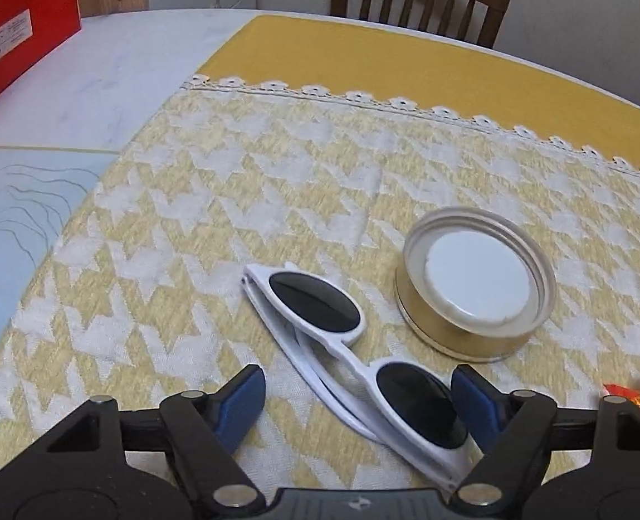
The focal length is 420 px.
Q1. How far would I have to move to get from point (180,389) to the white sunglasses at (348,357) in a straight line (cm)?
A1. roughly 7.2 cm

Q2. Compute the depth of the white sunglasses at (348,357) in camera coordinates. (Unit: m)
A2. roughly 0.148 m

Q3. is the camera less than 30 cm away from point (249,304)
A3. yes

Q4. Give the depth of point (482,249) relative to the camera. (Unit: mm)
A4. roughly 191 mm

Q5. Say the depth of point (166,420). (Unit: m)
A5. roughly 0.084 m

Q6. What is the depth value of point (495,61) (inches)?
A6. roughly 15.7 in

